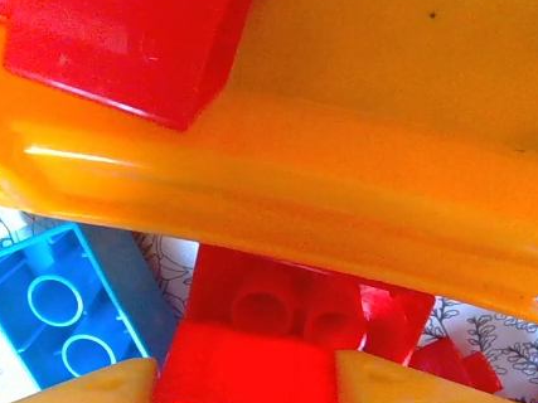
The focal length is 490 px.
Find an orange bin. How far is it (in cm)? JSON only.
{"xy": [489, 63], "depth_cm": 10.0}
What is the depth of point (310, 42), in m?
0.103
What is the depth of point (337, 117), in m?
0.096
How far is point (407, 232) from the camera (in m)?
0.072
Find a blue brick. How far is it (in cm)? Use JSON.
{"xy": [72, 296], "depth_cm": 11.6}
